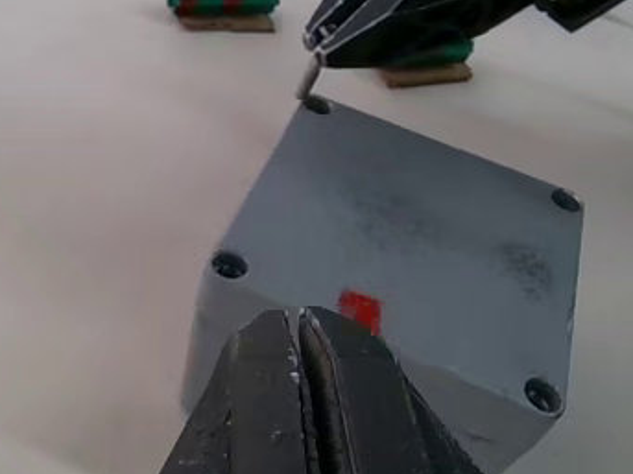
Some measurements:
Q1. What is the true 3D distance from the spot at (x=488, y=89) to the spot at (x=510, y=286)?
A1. 187 millimetres

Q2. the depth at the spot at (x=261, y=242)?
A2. 152 millimetres

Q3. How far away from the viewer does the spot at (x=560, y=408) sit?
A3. 143 millimetres

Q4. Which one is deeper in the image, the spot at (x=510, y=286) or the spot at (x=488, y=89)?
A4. The spot at (x=488, y=89)

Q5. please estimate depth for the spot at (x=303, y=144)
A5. 174 millimetres

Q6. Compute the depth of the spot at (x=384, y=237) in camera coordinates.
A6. 163 millimetres

